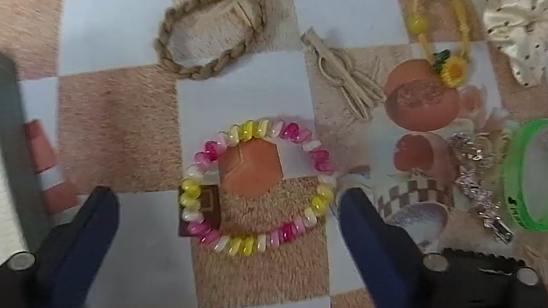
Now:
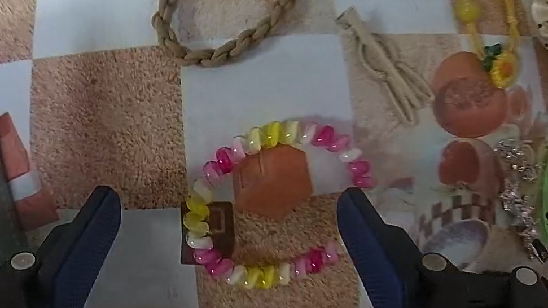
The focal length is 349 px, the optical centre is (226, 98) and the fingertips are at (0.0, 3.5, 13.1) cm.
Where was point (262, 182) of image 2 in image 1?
[241, 169]
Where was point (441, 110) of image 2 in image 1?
[394, 109]
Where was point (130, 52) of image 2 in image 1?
[137, 70]
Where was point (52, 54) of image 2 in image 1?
[75, 72]
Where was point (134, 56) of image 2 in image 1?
[139, 73]
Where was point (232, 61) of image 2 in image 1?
[216, 75]
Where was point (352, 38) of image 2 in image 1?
[313, 53]
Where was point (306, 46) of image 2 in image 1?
[275, 61]
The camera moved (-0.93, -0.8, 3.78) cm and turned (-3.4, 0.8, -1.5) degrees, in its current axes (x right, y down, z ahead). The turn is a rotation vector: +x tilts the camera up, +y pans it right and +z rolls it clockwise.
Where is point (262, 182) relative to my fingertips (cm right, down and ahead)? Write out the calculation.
Match in image 1: (241, 169)
Lens distortion: small
Corrected for the turn = (241, 169) rotated by (3.4, -0.8, 1.5) degrees = (234, 148)
Parallax in y = 148 − 182 = -34 px
Pixels from centre = 148 − 98 = 50 px
Depth = (focal length × move down − pixels from centre × move ahead) / parallax = (349 × (-0.8) − 50 × 3.78) / (-34) = (-279.2 − 189) / (-34) = -468.2 / (-34) = 13.8 cm
Right of the camera = (x − centre x) × depth / focal length = (262 − 226) × 13.8 / 349 = 1.4 cm
Down from the camera = (y − centre y) × depth / focal length = (182 − 98) × 13.8 / 349 = 3.3 cm
Offset = (right, down, depth) − fingertips = (1.4, 3.3, 13.8) − (0.0, 3.5, 13.1) = (1.4, -0.2, 0.7) cm
Would closing now pinch that exact spot? maybe
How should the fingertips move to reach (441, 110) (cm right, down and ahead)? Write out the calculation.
Match in image 1: (394, 109)
Lens distortion: too large to triangulate
Estimated depth ≈ 13.7 cm
Right of the camera ≈ 9.7 cm
Down from the camera ≈ 0.5 cm
Offset = (right, down, depth) − fingertips = (9.7, 0.5, 13.7) − (0.0, 3.5, 13.1) = (9.7, -3.0, 0.6) cm
Would closing now pinch that exact spot? no
